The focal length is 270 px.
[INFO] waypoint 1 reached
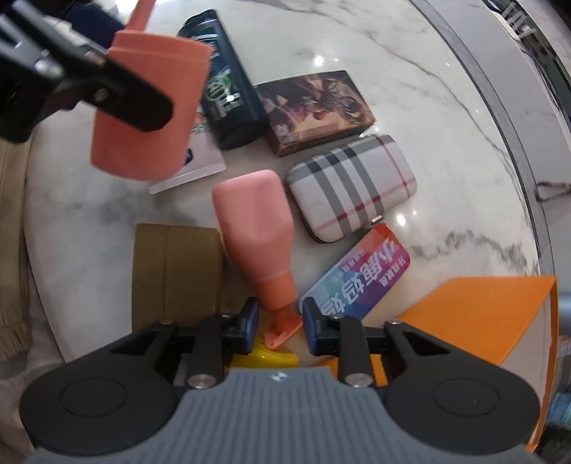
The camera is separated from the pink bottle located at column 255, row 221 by 14 centimetres.
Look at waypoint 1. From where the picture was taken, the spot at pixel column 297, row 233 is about 19 centimetres away.
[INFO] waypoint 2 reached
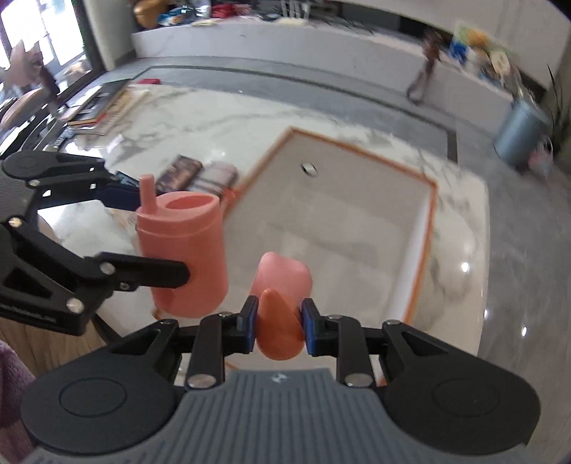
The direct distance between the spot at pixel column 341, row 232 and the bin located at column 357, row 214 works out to 4 centimetres.
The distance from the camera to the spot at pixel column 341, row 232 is 39 centimetres.
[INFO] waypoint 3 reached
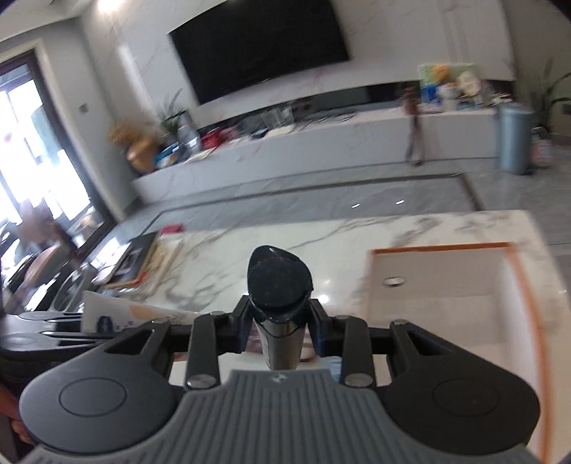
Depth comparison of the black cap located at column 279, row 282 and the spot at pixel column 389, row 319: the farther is the spot at pixel column 389, row 319.
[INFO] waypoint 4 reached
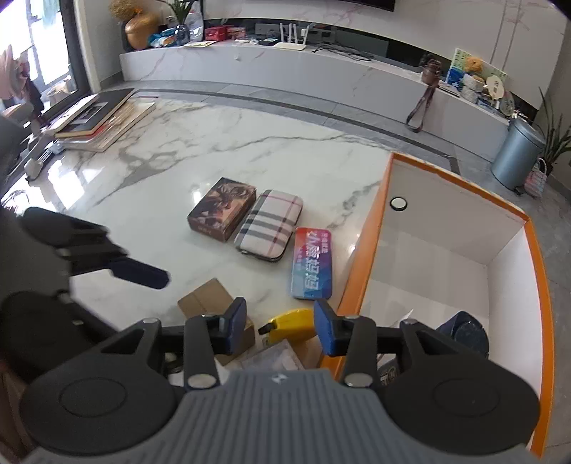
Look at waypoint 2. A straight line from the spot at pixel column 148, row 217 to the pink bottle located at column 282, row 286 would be 8 centimetres long.
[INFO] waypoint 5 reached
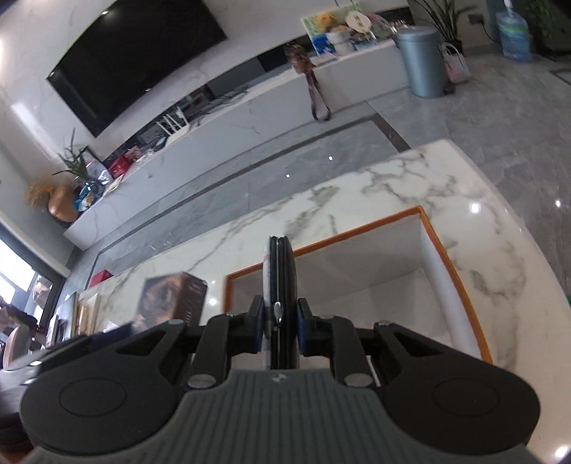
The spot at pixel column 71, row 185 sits 180 centimetres from the camera.
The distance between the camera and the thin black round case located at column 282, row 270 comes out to 14 centimetres.
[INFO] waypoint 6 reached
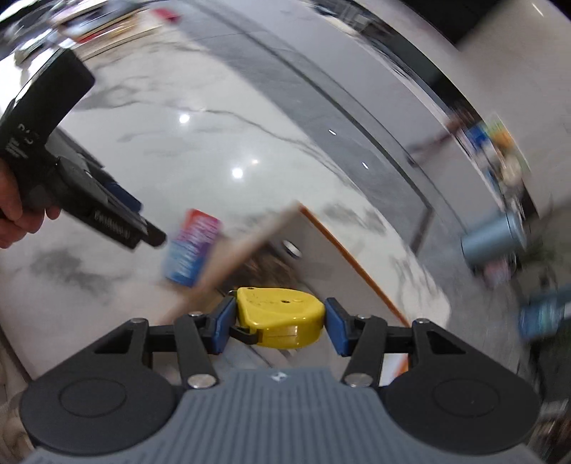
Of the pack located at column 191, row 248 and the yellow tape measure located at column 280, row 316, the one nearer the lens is the yellow tape measure.
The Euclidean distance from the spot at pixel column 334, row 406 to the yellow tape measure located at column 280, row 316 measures 7 centimetres.
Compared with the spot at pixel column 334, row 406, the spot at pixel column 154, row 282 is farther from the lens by 24 centimetres.
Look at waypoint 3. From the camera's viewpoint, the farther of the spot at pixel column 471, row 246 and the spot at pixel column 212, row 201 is the spot at pixel column 212, row 201.
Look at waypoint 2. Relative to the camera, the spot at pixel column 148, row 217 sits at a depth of 14 centimetres.
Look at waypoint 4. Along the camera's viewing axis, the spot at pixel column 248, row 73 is 152 centimetres out.
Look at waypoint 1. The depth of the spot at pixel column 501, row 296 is 13 centimetres.
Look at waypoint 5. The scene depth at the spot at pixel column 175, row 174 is 166 centimetres.
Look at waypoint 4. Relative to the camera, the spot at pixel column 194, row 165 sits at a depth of 42 centimetres.
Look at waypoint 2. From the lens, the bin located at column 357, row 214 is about 41 centimetres away.
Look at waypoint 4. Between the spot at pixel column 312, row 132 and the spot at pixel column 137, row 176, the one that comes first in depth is the spot at pixel column 137, row 176.
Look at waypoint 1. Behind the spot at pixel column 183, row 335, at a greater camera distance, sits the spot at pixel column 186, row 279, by 4 centimetres.
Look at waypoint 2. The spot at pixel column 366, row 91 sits 134 centimetres from the camera.
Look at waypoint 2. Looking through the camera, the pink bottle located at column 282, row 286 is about 13 centimetres away.
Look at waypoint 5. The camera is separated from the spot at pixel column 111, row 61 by 112 centimetres.
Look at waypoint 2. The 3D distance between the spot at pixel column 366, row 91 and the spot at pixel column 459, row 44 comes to 73 centimetres.
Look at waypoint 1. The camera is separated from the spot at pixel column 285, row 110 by 17 centimetres.
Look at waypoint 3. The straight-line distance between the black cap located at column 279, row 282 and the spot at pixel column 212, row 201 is 194 centimetres.
